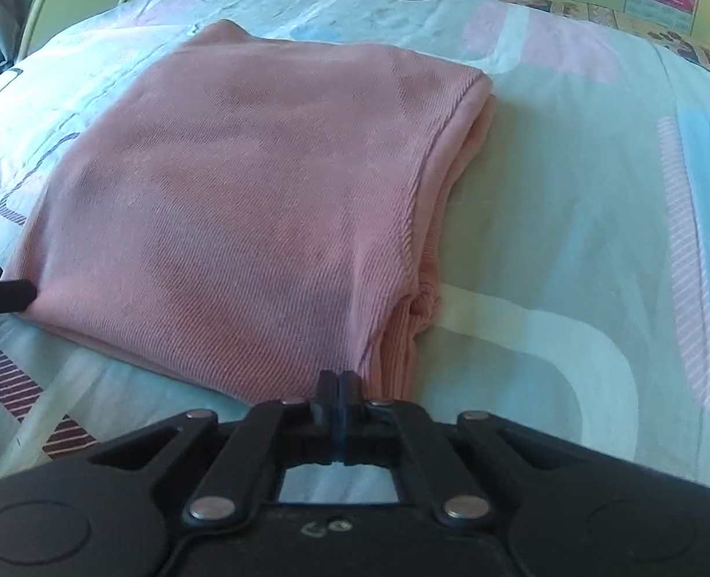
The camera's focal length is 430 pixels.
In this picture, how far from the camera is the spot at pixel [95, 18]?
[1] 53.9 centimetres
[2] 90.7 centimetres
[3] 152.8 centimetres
1
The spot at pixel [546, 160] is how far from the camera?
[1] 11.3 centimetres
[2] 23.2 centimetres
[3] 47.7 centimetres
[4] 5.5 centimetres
2
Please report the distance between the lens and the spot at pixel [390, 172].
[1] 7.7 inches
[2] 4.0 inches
1
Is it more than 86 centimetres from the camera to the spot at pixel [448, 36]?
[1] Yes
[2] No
2
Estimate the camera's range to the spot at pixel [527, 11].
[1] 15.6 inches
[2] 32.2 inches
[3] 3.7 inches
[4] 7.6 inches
1
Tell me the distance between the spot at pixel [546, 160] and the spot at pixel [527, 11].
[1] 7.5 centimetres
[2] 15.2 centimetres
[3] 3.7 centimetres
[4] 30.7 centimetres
4
